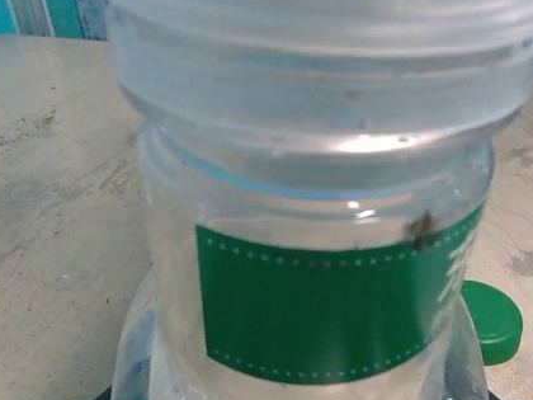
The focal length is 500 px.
How long is the dark green cap at its longest point?
3.3 centimeters

Camera-to-dark green cap range?
20.5 centimeters

